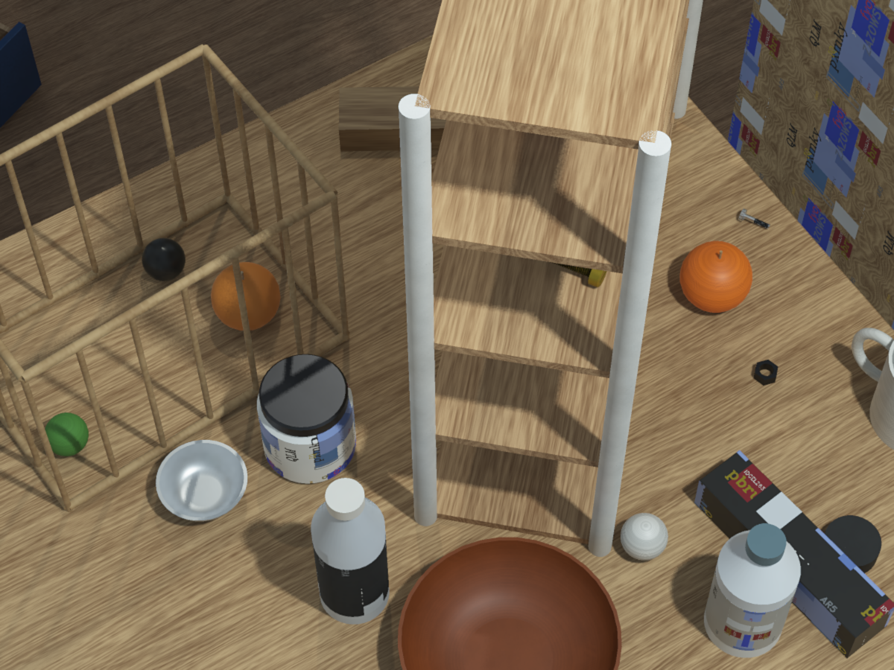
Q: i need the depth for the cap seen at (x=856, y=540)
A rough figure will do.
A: 168 cm or so.
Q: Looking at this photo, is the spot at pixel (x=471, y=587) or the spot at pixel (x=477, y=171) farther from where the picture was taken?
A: The spot at pixel (x=471, y=587) lies farther out.
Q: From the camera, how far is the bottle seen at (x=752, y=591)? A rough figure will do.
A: Roughly 155 cm from the viewpoint.
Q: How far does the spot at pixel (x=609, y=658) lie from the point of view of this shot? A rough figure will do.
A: The depth is 161 cm.
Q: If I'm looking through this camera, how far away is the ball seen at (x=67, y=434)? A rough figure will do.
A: The camera is 172 cm from the ball seen at (x=67, y=434).
